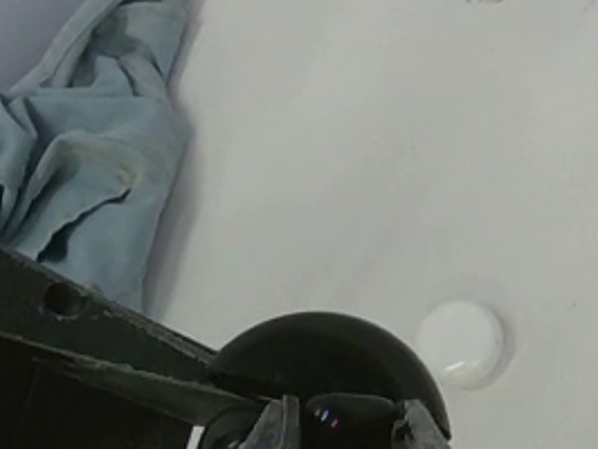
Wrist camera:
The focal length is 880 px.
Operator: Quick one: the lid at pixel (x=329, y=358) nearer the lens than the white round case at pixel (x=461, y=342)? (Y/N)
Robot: Y
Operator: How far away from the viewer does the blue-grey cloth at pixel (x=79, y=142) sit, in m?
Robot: 0.636 m
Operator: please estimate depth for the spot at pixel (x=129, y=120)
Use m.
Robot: 0.647 m
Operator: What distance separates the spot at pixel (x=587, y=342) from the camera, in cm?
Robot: 44.5 cm
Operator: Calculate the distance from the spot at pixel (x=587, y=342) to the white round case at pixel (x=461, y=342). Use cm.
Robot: 6.7 cm
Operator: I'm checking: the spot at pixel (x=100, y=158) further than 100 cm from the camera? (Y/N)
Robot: N
